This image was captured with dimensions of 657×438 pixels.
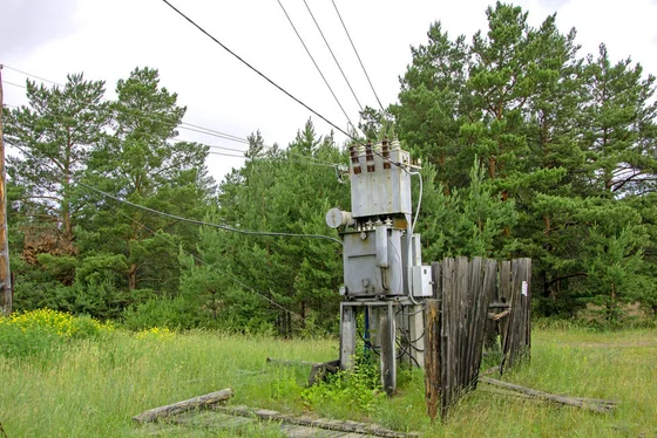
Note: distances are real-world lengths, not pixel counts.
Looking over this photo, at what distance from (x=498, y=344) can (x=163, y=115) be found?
22.2 metres

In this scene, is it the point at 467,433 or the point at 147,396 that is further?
the point at 147,396

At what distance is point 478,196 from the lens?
17742 mm

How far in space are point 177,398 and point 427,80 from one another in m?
19.4

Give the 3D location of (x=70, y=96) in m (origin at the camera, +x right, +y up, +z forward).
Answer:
(-12.40, 5.90, 26.17)

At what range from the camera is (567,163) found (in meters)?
21.2

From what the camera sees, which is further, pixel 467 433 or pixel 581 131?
pixel 581 131

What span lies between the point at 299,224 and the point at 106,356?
9886 mm

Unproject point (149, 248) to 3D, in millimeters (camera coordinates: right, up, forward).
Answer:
(-8165, -1367, 24739)

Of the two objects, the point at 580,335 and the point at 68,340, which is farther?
the point at 580,335

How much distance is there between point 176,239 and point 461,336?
2130 cm

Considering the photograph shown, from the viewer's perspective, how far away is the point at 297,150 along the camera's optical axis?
22.0m

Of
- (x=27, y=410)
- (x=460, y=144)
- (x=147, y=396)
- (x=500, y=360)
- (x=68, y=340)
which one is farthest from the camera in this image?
(x=460, y=144)

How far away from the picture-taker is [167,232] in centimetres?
2661

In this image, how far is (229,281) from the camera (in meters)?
20.7

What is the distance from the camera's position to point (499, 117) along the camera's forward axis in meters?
21.4

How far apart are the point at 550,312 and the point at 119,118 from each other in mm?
21547

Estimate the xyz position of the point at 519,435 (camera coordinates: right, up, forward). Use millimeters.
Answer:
(1800, -2043, 5077)

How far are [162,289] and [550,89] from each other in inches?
810

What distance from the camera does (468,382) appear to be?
6243 mm

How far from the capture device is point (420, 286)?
297 inches

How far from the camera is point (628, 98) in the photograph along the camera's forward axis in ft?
74.7

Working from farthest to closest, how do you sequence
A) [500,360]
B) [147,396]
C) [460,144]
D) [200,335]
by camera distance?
1. [460,144]
2. [200,335]
3. [500,360]
4. [147,396]
